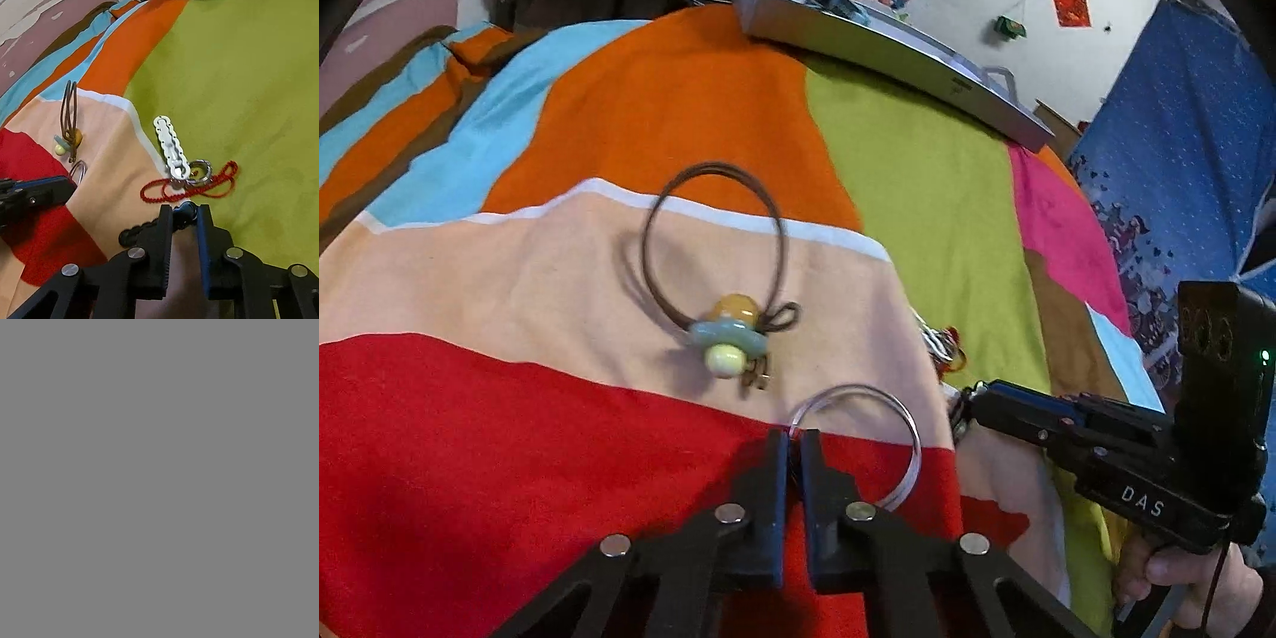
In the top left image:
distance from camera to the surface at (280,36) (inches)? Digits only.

5.5

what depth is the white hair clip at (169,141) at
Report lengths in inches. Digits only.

6.1

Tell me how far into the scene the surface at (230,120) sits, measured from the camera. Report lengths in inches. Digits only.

5.8

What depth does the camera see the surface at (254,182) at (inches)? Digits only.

4.9

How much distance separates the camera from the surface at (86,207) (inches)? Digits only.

5.0

